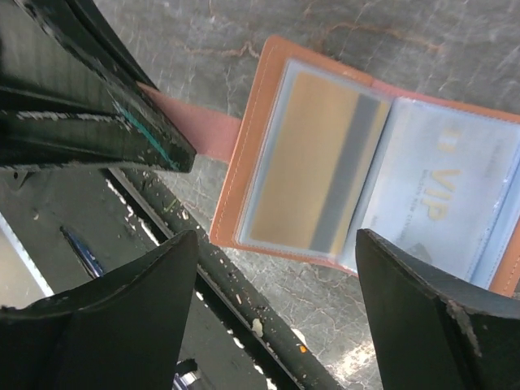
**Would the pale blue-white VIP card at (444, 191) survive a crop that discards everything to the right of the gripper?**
no

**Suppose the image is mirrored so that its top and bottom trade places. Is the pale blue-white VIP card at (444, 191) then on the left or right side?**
right

